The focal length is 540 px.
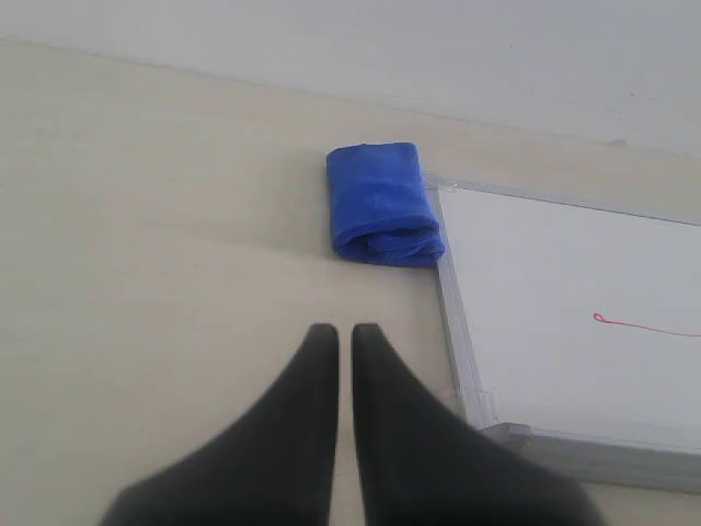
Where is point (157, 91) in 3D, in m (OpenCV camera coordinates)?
(-0.203, -0.156, 0.575)

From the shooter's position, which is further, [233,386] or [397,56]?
[397,56]

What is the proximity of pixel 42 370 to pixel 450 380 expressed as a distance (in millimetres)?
232

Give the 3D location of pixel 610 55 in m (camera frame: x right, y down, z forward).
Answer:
(0.289, -0.202, 0.602)

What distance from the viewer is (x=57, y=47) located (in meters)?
0.614

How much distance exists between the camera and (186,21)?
60.4 centimetres

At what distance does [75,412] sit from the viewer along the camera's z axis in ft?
0.901

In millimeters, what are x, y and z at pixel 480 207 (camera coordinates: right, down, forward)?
(124, -29, 510)

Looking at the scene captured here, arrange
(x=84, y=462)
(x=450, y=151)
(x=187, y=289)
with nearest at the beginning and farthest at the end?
(x=84, y=462) → (x=187, y=289) → (x=450, y=151)

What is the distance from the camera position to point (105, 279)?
0.349m

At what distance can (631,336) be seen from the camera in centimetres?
40.3

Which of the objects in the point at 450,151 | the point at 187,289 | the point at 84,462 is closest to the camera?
the point at 84,462

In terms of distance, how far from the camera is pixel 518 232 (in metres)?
0.488

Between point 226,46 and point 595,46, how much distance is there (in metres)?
0.411

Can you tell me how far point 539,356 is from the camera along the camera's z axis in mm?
368

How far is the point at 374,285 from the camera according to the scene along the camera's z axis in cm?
39.4

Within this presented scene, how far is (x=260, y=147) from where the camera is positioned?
0.524 m

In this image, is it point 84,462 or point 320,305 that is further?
point 320,305

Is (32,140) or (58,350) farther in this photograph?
(32,140)

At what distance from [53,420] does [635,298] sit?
419 mm

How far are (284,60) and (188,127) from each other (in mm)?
165
